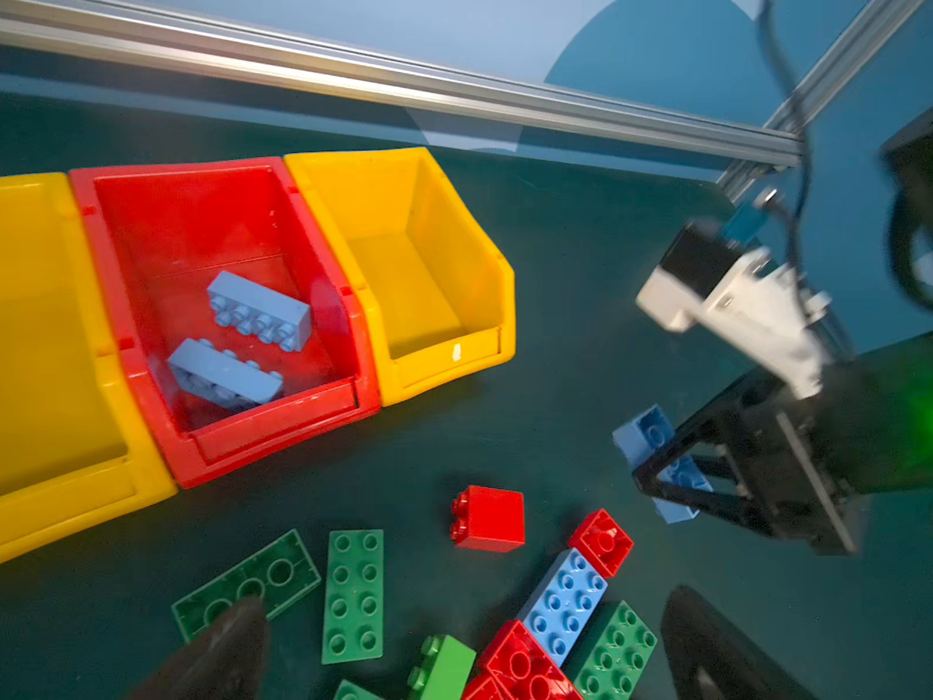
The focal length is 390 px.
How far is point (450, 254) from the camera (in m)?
0.34
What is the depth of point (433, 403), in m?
0.31
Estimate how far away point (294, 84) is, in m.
0.35
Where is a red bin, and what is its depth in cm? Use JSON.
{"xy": [174, 222], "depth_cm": 26.4}
